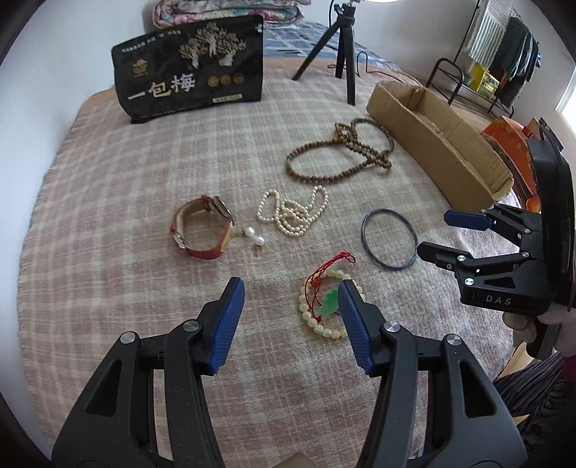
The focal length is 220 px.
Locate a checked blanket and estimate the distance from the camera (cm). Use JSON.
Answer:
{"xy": [126, 216], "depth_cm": 19.5}

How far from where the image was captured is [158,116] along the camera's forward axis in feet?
0.94

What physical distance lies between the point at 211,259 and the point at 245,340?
0.07m

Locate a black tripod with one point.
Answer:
(342,47)

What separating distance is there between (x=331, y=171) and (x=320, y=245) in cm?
9.6

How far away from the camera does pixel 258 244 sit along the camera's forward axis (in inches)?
7.77

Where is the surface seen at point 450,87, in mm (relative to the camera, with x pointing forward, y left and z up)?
(1569, -1777, 1522)

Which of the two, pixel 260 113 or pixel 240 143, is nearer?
pixel 240 143

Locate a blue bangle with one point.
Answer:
(390, 239)

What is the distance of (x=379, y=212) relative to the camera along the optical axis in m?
0.23

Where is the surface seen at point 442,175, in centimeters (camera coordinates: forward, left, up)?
(24.6, -21.1, 7.1)

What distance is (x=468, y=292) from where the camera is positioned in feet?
0.36

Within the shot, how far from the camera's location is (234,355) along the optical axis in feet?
0.50

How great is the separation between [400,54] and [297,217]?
7.137ft

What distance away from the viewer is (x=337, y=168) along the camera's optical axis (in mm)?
254

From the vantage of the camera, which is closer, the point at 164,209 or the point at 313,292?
the point at 313,292

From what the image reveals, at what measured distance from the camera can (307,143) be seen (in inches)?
10.78

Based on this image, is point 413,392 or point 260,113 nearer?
point 413,392

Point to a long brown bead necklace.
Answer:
[342,153]

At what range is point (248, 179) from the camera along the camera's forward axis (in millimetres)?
235

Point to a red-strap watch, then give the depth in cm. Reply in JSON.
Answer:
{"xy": [202, 227], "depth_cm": 20.2}

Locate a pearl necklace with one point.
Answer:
(293, 214)

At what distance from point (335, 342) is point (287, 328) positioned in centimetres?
4.2
